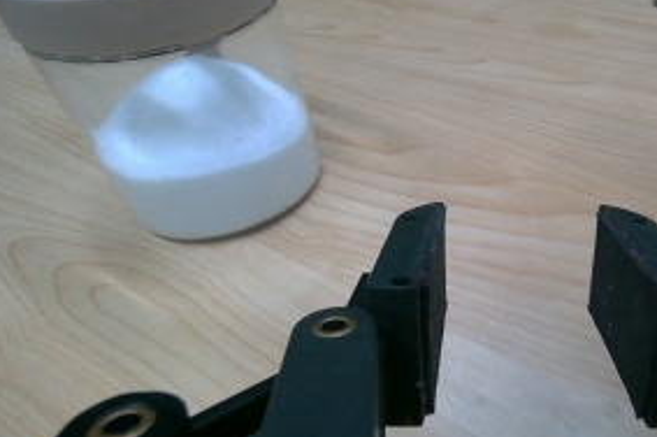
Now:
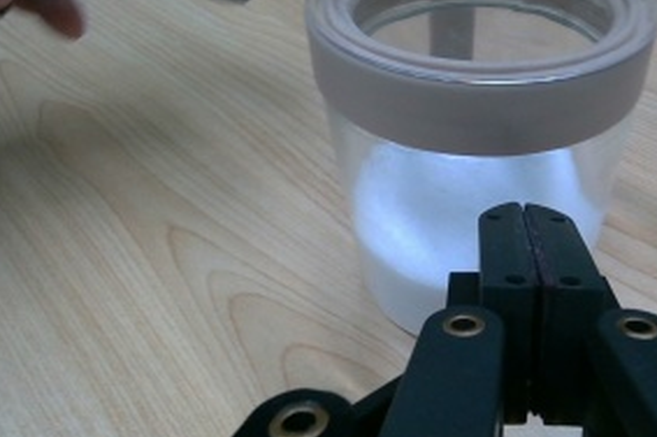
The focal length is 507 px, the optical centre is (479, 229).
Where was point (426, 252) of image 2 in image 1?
[145, 158]
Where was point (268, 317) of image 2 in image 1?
[44, 250]
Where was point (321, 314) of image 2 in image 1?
[93, 240]
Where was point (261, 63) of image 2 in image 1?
hidden
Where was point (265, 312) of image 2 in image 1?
[43, 247]
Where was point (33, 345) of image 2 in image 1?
out of view
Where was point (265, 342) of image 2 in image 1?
[40, 266]
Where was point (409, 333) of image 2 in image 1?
[168, 239]
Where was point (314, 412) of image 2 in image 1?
on the gripper
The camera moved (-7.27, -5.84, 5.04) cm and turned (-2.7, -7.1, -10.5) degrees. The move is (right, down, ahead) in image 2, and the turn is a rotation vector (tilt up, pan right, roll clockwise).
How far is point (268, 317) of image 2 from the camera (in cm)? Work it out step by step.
Match in image 1: (44, 250)
Lens distortion: small
With the camera's turn undone = (44, 250) rotated by (2.7, 7.1, 10.5) degrees = (147, 158)
Parallax in y = 158 − 317 = -159 px
Pixels from centre = 158 − 229 = -71 px
Depth = (focal length × move down − pixels from centre × move ahead) / parallax = (507 × (-5.84) − (-71) × 5.04) / (-159) = (-2960.88 − (-357.84)) / (-159) = -2603.04 / (-159) = 16.4 cm
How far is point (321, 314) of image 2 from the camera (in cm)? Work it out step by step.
Match in image 1: (93, 240)
Lens distortion: small
With the camera's turn undone = (93, 240) rotated by (2.7, 7.1, 10.5) degrees = (189, 157)
Parallax in y = 157 − 314 = -157 px
Pixels from centre = 157 − 229 = -72 px
Depth = (focal length × move down − pixels from centre × move ahead) / parallax = (507 × (-5.84) − (-72) × 5.04) / (-157) = (-2960.88 − (-362.88)) / (-157) = -2598 / (-157) = 16.5 cm
